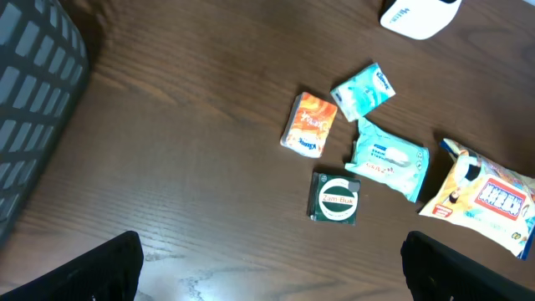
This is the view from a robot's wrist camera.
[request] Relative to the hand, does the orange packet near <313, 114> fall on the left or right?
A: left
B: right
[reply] B: right
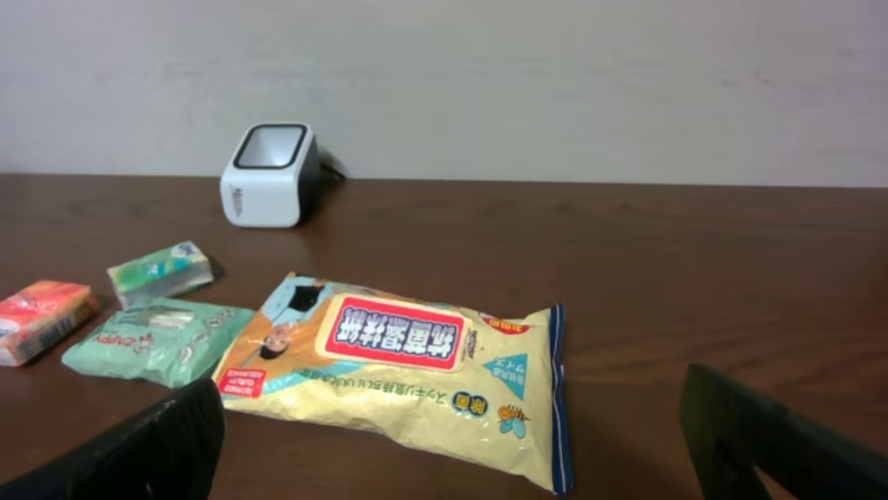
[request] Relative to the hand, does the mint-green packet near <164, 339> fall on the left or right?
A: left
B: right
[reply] A: left
